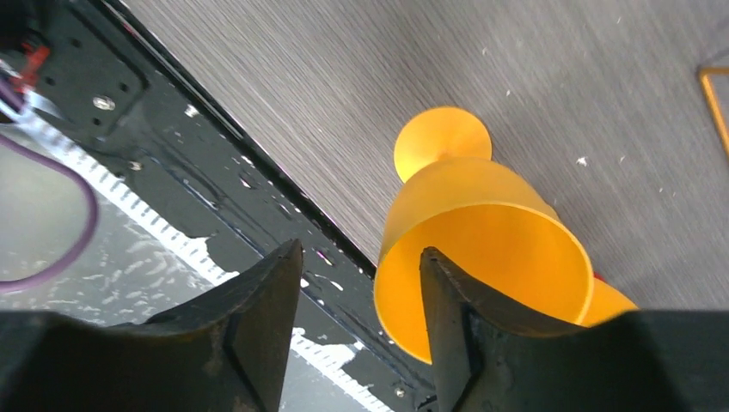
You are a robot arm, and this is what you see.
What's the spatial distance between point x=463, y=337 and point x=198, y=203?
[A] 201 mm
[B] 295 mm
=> B
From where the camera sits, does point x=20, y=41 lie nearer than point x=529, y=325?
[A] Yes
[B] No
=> B
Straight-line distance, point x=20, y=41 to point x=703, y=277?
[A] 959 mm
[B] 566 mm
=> B
